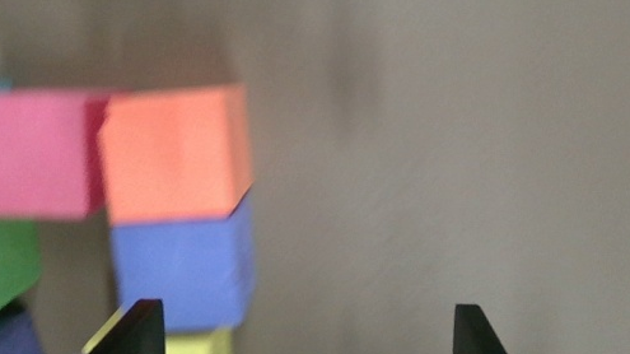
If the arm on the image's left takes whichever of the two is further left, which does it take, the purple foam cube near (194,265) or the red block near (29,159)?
The red block

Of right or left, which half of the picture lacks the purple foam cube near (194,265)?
Right

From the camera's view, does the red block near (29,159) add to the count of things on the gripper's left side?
Yes

